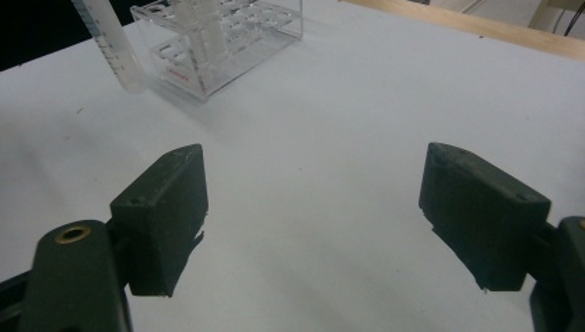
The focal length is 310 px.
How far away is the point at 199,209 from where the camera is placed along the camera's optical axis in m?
0.093

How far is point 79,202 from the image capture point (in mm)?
224

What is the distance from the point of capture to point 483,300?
164 mm

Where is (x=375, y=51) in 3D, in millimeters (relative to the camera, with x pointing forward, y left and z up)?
(343, -94, 130)

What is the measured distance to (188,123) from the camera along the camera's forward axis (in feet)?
0.907

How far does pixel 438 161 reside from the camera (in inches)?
3.57

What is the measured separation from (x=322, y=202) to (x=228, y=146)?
3.73 inches

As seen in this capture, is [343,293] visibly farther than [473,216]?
Yes

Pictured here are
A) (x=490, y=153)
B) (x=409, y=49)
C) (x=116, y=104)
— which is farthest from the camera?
(x=409, y=49)

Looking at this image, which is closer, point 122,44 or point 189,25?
point 122,44

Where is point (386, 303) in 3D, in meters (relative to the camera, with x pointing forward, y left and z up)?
(0.166, -0.052, -0.075)

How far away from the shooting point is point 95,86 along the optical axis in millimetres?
328

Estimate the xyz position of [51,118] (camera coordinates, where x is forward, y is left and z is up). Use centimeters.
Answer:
(29.4, 23.6, 4.6)

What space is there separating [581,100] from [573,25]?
122.9 cm

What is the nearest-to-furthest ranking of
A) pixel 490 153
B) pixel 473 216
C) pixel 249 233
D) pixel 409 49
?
pixel 473 216, pixel 249 233, pixel 490 153, pixel 409 49

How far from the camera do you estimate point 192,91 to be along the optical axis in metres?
0.299

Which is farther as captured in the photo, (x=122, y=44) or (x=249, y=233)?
(x=249, y=233)

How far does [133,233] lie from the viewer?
2.70 inches

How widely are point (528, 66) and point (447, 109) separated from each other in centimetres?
11.9

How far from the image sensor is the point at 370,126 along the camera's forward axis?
260 millimetres

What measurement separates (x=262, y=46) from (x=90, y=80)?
0.195m

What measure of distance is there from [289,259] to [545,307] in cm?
13.6

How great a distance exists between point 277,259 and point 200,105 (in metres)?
0.176
